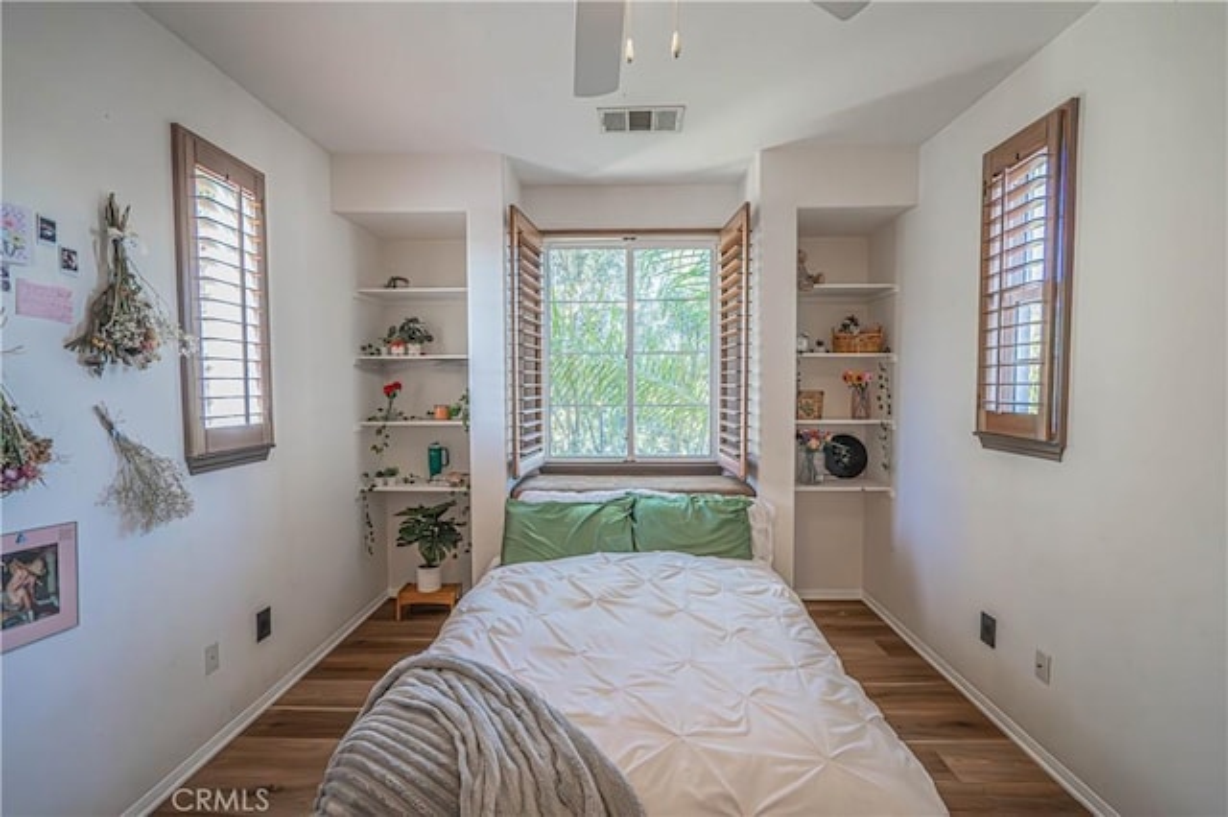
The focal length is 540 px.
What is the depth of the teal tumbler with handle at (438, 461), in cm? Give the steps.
Edges: (434, 443), (435, 479)
Actual size ≈ 22.8 cm
Size in pixels = √((435 − 434)² + (479 − 443)²) = 36 px
Depth = focal length × actual size ÷ size in pixels = 540 × 22.8 ÷ 36 = 342.0 cm
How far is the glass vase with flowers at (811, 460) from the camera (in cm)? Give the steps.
Edges: (811, 429), (811, 485)
Actual size ≈ 33.8 cm
Size in pixels = 485 − 429 = 56 px
Depth = focal length × actual size ÷ size in pixels = 540 × 33.8 ÷ 56 = 325.9 cm
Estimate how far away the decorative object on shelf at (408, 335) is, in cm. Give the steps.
Edges: (382, 339), (434, 339)
Actual size ≈ 32.5 cm
Size in pixels = 434 − 382 = 52 px
Depth = focal length × actual size ÷ size in pixels = 540 × 32.5 ÷ 52 = 337.5 cm
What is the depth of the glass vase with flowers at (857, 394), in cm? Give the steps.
Edges: (857, 370), (857, 419)
Actual size ≈ 30.3 cm
Size in pixels = 419 − 370 = 49 px
Depth = focal length × actual size ÷ size in pixels = 540 × 30.3 ÷ 49 = 333.9 cm
